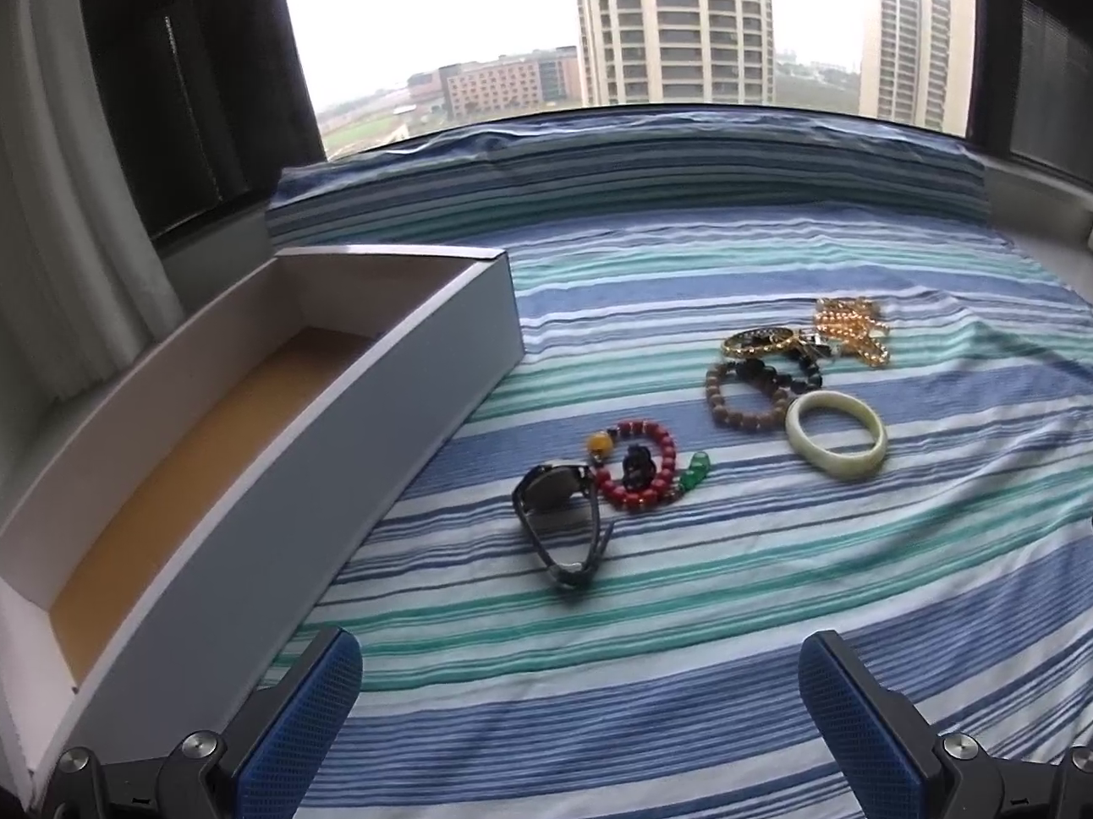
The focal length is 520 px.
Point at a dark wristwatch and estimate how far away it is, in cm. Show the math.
Position in the image: (546, 488)
Edges: (540, 464), (594, 574)
Size in pixels = √((594 − 540)² + (574 − 464)²) = 123 px
True size ≈ 7.2 cm
Depth = focal length × true size / size in pixels = 520 × 7.2 / 123 = 30.4 cm
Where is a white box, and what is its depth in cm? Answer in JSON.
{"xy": [211, 614], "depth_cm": 22.2}
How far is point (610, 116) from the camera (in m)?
0.63
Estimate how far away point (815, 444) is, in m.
0.33
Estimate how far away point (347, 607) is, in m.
0.29
